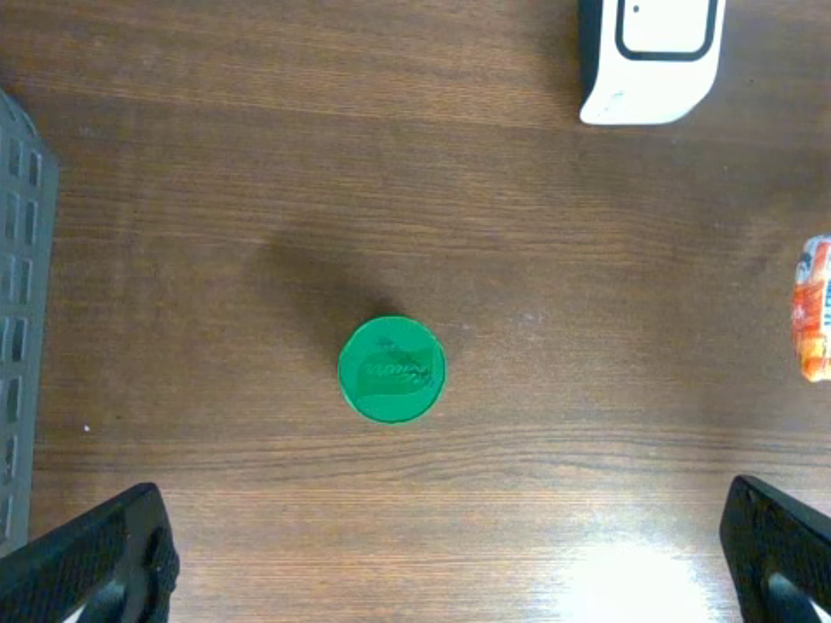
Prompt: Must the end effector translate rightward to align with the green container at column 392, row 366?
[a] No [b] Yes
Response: [a] No

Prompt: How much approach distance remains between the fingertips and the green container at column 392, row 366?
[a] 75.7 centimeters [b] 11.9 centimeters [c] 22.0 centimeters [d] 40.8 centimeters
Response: [c] 22.0 centimeters

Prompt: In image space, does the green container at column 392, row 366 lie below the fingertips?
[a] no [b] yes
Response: [a] no

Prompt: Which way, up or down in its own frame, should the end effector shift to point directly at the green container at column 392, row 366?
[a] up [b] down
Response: [b] down

